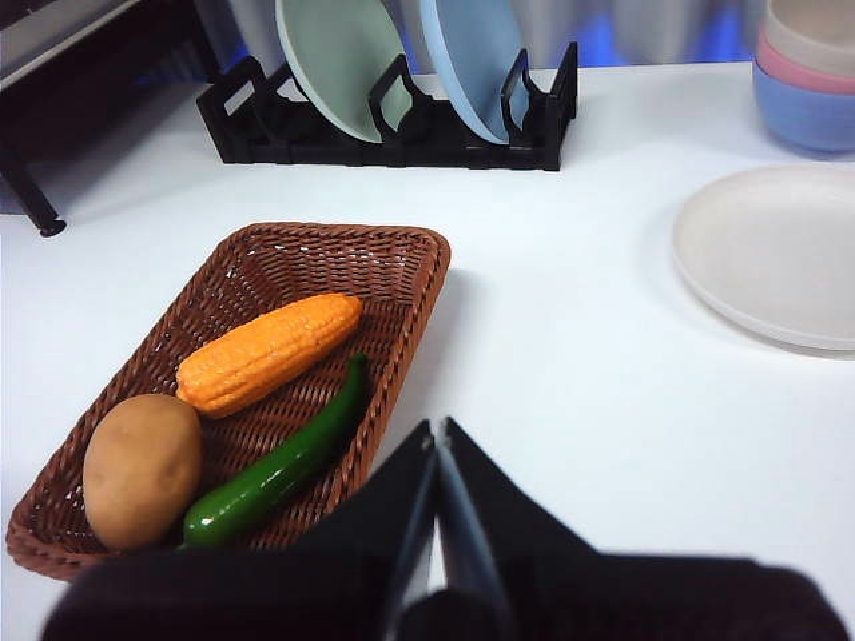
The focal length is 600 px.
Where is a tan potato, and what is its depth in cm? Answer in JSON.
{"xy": [140, 468], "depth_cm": 32.8}
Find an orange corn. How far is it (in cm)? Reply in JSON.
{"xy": [269, 350], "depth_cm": 40.1}
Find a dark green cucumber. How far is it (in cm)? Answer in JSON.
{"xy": [282, 461], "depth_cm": 34.7}
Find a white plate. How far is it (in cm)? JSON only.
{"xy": [775, 255], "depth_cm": 46.2}
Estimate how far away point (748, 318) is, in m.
0.40
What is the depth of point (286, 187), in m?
0.66
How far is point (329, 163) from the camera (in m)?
0.67
